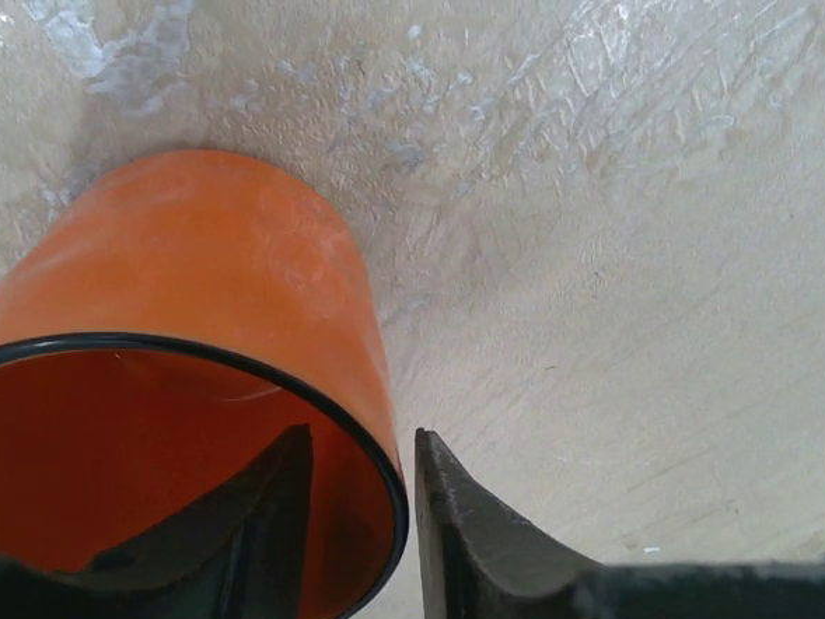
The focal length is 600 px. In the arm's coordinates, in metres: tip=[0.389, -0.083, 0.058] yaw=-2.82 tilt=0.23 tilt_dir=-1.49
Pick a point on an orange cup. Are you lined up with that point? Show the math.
Orange cup: at (172, 335)
Where the gripper would land: (362, 440)
Offset right in the image ≈ -0.024 m
Offset up in the image ≈ 0.060 m
Image right, in the arm's axes = (cos(yaw), sin(yaw)) = (cos(-2.82), sin(-2.82)) = (-0.949, -0.316)
Image up, in the arm's axes = (-sin(yaw), cos(yaw)) = (0.316, -0.949)
Move = offset right * image right + offset up * image up = -0.024 * (-0.949, -0.316) + 0.060 * (0.316, -0.949) = (0.042, -0.049) m
New position = tip + move = (0.389, -0.083) + (0.042, -0.049) = (0.431, -0.132) m
Length of the move = sqrt(0.042^2 + (-0.049)^2) = 0.065 m
Lined up (within 0.02 m)? 0.065 >= 0.02, so no
